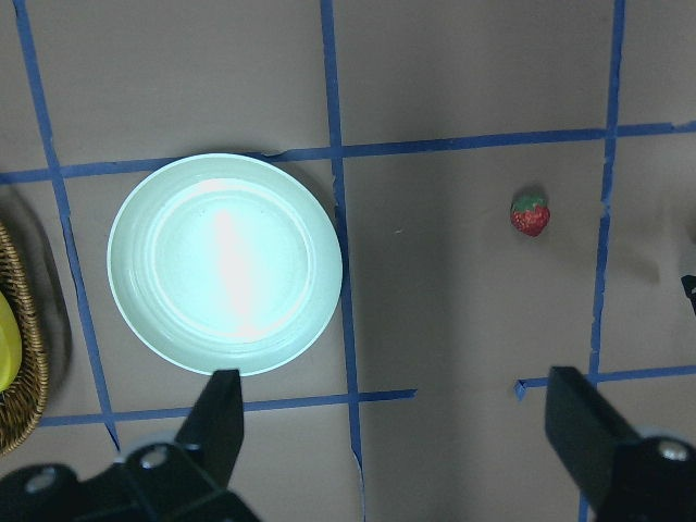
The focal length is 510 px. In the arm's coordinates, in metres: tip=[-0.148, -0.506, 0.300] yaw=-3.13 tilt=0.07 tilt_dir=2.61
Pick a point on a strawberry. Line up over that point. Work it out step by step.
Strawberry: pixel (530, 214)
Spot straight below the gripper: (357, 222)
Gap right in the picture ≈ 0.144 m
Gap up in the picture ≈ 0.007 m
Picture right, in the arm's axes = (cos(yaw), sin(yaw)) = (cos(-3.13), sin(-3.13)) = (-1.000, -0.012)
Picture up, in the arm's axes = (-sin(yaw), cos(yaw)) = (0.012, -1.000)
Move = gap right · picture right + gap up · picture up = 0.144 · (-1.000, -0.012) + 0.007 · (0.012, -1.000) = (-0.144, -0.009) m
New position = tip + move = (-0.148, -0.506) + (-0.144, -0.009) = (-0.292, -0.515) m
Length of the move = √((-0.144)² + (-0.009)²) = 0.144 m
Lined up before moving (within 0.02 m)? 0.144 ≥ 0.02, so no
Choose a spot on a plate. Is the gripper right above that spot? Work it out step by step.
Plate: pixel (225, 266)
Spot straight below the gripper: (357, 222)
Gap right in the picture ≈ -0.117 m
Gap up in the picture ≈ -0.037 m
Picture right, in the arm's axes = (cos(yaw), sin(yaw)) = (cos(-3.13), sin(-3.13)) = (-1.000, -0.012)
Picture up, in the arm's axes = (-sin(yaw), cos(yaw)) = (0.012, -1.000)
Move = gap right · picture right + gap up · picture up = -0.117 · (-1.000, -0.012) + (-0.037) · (0.012, -1.000) = (0.117, 0.038) m
New position = tip + move = (-0.148, -0.506) + (0.117, 0.038) = (-0.031, -0.468) m
Length of the move = √(0.117² + 0.038²) = 0.123 m
Lined up (within 0.02 m)? 0.123 ≥ 0.02, so no
